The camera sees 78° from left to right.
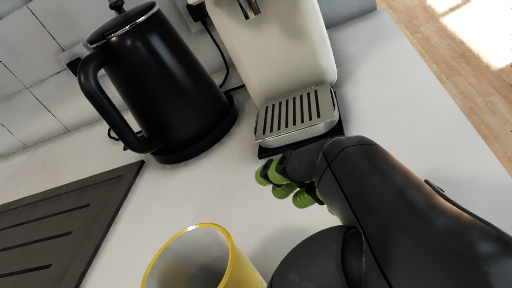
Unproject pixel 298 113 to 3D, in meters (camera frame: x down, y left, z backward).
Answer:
(-0.042, -0.058, -0.434)

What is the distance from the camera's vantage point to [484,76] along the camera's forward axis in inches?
66.88

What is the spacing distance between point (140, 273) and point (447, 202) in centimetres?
36.5

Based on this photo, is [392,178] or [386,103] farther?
[386,103]

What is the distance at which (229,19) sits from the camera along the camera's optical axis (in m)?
0.425

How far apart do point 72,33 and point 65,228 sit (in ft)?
1.535

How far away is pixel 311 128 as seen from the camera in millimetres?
400

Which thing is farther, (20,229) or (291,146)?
(20,229)

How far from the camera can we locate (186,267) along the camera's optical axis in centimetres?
27.3

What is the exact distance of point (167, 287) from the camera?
0.256 meters

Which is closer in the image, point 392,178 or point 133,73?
point 392,178

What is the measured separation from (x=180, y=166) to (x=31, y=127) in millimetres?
687

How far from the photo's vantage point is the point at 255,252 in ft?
1.068

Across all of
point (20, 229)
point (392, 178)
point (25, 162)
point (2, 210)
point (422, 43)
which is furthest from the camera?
point (422, 43)

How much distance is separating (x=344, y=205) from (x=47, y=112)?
39.59 inches

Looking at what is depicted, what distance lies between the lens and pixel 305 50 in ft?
1.453

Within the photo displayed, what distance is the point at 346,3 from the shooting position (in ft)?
2.135

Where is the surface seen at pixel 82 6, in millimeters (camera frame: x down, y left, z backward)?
(-302, 381, -696)

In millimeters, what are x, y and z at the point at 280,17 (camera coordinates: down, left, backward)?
(-167, -32, -418)

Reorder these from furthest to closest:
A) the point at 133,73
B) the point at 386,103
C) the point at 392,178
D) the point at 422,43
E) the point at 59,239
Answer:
1. the point at 422,43
2. the point at 59,239
3. the point at 133,73
4. the point at 386,103
5. the point at 392,178

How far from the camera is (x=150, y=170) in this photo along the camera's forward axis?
21.60 inches

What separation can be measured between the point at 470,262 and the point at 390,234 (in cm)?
1.9

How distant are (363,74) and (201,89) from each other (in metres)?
0.254
